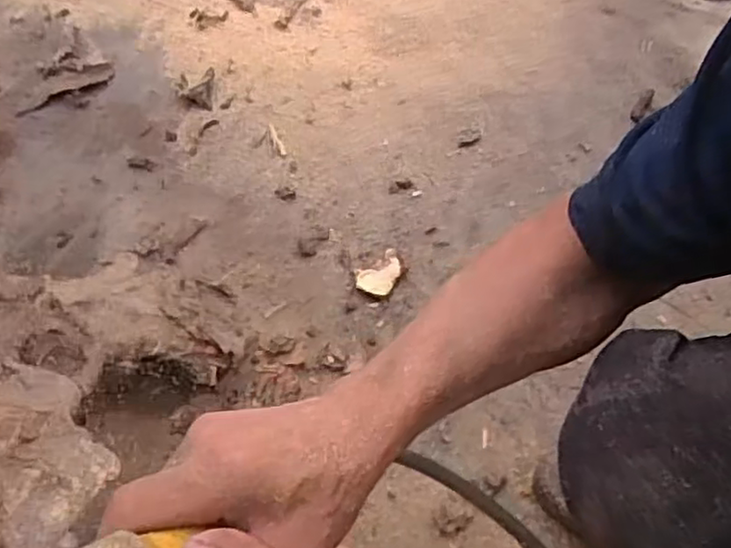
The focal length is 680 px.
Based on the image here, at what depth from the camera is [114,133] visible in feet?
3.389

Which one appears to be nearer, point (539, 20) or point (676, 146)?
point (676, 146)

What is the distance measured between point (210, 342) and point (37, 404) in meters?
0.258

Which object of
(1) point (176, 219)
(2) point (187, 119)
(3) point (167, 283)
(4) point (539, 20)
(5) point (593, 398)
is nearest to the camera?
(5) point (593, 398)

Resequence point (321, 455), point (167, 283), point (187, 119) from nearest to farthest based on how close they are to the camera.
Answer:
1. point (321, 455)
2. point (167, 283)
3. point (187, 119)

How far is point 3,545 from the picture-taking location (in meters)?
0.403

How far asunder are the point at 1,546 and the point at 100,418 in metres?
0.376

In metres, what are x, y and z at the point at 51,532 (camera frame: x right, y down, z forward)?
(-0.193, 0.159, 0.424)

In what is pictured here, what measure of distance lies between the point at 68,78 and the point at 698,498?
1099 millimetres

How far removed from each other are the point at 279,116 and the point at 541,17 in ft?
1.601

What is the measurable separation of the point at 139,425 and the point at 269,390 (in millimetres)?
148

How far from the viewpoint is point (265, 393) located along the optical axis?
2.564ft

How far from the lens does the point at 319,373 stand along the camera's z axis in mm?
787

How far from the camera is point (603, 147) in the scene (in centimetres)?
95.6

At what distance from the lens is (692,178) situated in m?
0.325

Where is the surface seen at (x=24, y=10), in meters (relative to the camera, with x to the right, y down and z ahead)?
(-0.608, -0.471, 1.232)

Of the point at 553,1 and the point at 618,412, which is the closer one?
the point at 618,412

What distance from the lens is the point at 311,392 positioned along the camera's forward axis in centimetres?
77.9

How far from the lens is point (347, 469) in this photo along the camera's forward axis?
323mm

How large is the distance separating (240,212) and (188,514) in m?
0.680

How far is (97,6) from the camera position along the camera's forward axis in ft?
4.026

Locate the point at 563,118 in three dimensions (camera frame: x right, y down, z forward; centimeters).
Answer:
(29.2, -22.9, 100.3)

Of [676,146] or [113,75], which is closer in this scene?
[676,146]
